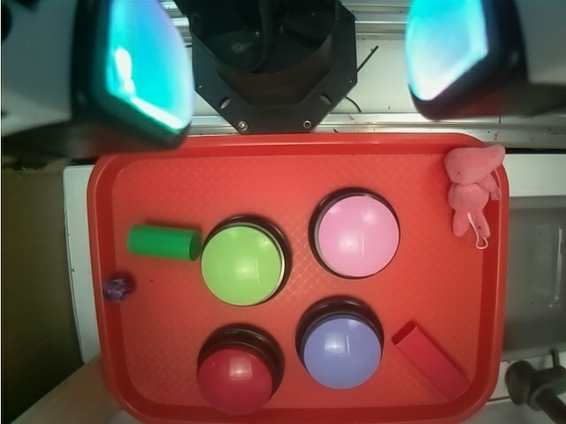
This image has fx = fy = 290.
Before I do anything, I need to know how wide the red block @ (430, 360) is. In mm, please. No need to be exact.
31 millimetres

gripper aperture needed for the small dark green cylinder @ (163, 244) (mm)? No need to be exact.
29 millimetres

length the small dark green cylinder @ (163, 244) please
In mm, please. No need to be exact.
66 millimetres

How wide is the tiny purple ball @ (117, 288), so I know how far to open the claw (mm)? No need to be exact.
29 millimetres

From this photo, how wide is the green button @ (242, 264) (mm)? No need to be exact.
73 millimetres

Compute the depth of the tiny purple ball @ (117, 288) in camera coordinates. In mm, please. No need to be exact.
274 millimetres

